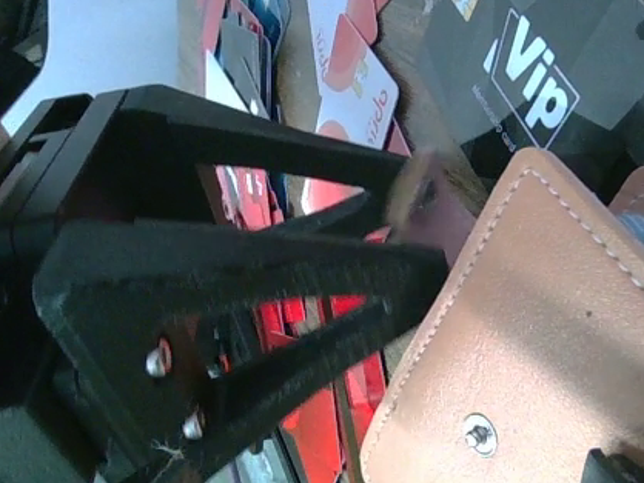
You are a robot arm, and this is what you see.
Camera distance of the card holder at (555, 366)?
roughly 95 millimetres

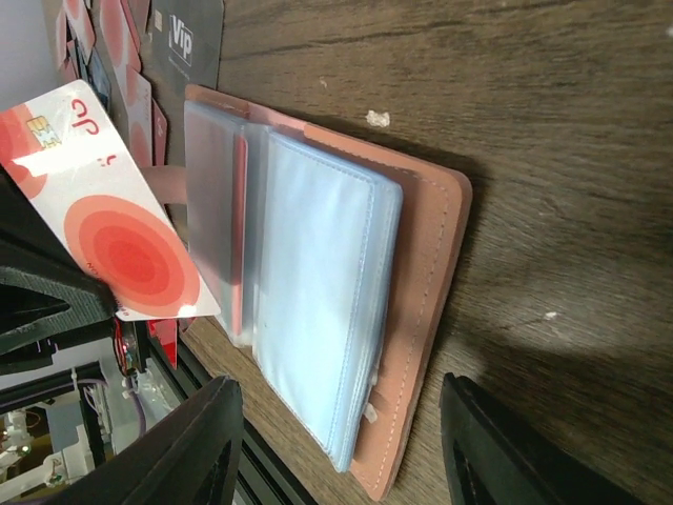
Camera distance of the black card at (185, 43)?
roughly 192 millimetres

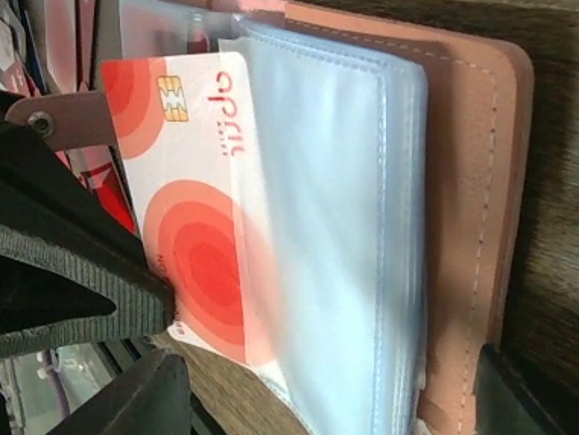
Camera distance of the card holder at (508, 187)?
roughly 82 millimetres

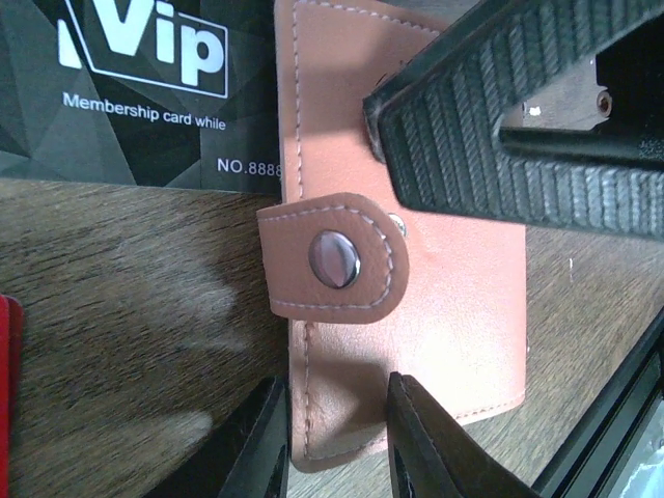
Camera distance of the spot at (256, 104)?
roughly 91 millimetres

